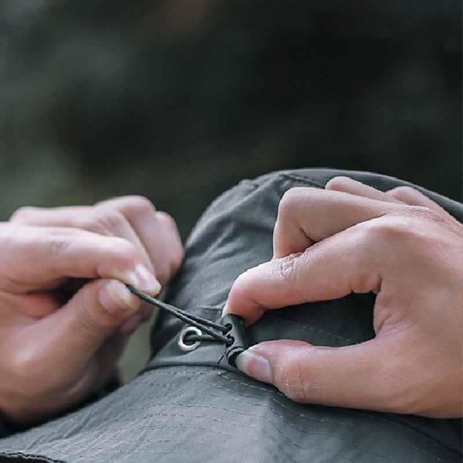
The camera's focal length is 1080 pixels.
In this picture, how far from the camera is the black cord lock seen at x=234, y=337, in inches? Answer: 17.5
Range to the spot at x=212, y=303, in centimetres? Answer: 47.8
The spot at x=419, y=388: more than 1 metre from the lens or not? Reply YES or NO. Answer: NO
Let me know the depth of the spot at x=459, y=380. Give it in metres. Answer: 0.403
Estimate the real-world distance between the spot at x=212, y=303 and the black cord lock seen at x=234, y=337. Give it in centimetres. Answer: 3.8
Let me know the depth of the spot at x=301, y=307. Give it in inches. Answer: 17.4
